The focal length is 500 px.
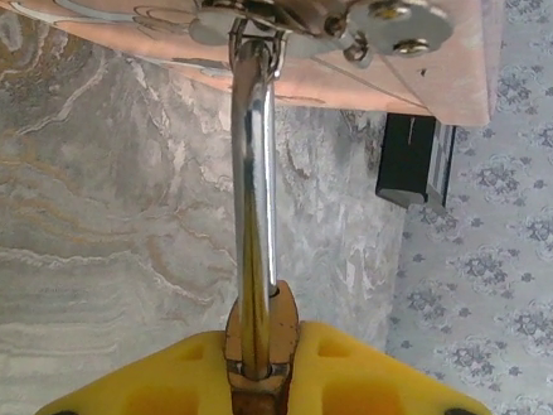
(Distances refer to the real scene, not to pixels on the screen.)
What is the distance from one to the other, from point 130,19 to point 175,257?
0.091 m

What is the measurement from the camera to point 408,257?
0.681 metres

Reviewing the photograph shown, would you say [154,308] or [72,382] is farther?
[154,308]

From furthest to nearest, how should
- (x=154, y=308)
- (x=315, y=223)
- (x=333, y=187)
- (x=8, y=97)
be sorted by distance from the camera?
(x=333, y=187) → (x=315, y=223) → (x=154, y=308) → (x=8, y=97)

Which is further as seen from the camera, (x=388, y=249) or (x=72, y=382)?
(x=388, y=249)

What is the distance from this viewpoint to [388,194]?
446mm

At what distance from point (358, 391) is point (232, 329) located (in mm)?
22

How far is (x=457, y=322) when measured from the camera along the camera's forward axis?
0.656 meters

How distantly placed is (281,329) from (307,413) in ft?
0.065

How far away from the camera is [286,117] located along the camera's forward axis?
22.9cm

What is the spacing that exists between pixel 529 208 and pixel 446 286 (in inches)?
5.58

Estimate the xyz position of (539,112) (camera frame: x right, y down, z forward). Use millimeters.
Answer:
(328, -118, 623)

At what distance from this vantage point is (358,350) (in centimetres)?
8.2

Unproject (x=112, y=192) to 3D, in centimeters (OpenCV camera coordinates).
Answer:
(-4.4, -0.4, 12.9)

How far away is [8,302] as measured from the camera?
0.344 feet

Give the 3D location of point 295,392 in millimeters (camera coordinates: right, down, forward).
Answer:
(3, 25, 70)

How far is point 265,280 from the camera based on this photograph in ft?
0.256

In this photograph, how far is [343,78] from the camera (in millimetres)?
108

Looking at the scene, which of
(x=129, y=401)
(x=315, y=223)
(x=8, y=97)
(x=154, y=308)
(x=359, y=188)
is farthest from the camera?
(x=359, y=188)

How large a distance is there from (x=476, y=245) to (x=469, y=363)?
15.0cm

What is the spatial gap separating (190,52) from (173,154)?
1.92 inches

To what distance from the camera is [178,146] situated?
15.4 centimetres

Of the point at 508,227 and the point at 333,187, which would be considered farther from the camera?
the point at 508,227
